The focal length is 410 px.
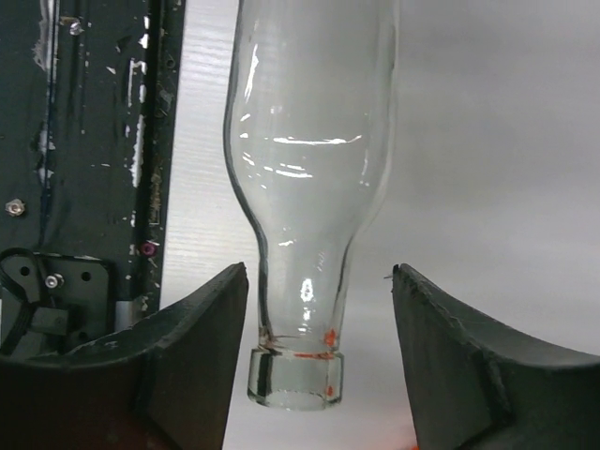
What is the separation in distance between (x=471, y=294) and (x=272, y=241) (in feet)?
0.641

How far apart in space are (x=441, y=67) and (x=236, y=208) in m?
0.166

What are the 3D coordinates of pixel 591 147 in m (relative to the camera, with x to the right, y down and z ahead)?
(0.198, -0.052, 0.262)

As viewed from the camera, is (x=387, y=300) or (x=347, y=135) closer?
(x=347, y=135)

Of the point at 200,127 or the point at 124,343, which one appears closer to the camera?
the point at 124,343

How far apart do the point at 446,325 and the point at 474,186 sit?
20.6cm

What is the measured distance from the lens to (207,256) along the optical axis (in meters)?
0.278

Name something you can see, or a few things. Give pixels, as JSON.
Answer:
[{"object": "clear wine bottle", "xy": [312, 159]}]

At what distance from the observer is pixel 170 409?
0.075m

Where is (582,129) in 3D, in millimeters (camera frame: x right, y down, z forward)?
(191, -64, 262)

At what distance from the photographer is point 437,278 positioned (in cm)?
27.1

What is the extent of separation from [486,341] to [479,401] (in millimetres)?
14

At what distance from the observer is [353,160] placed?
14.0 centimetres

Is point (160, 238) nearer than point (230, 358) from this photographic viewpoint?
No

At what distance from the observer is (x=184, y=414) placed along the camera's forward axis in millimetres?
82

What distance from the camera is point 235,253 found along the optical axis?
0.277 meters

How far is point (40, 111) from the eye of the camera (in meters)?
0.273

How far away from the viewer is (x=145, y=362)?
66mm
